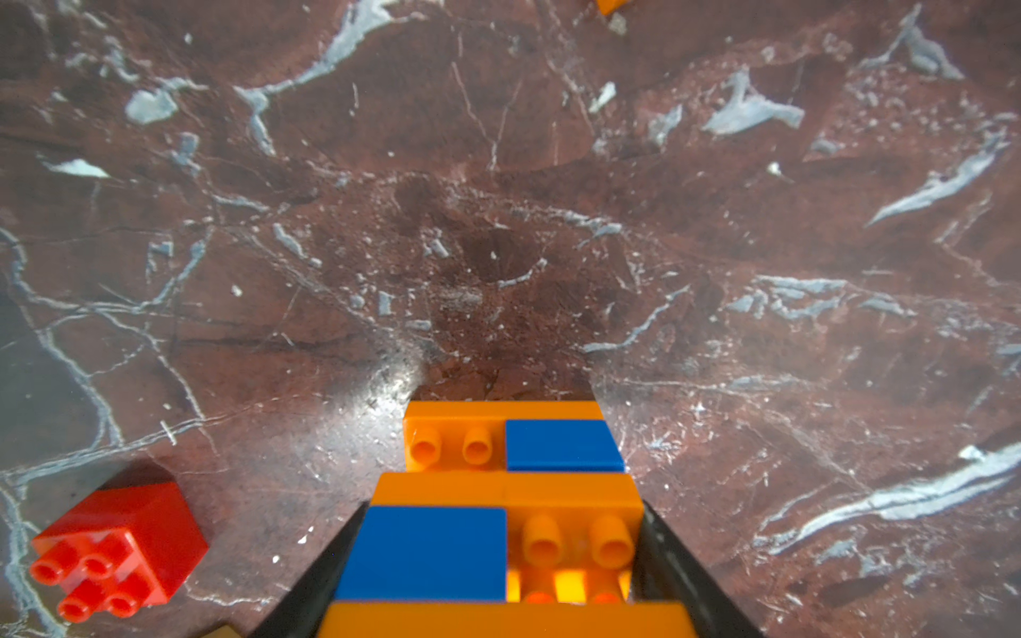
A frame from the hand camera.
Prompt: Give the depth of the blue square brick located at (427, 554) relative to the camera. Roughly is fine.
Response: Looks like 73 millimetres.

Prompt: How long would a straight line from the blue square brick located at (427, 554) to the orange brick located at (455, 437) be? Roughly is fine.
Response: It comes to 41 millimetres.

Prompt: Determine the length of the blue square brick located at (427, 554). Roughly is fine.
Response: 32 millimetres or so.

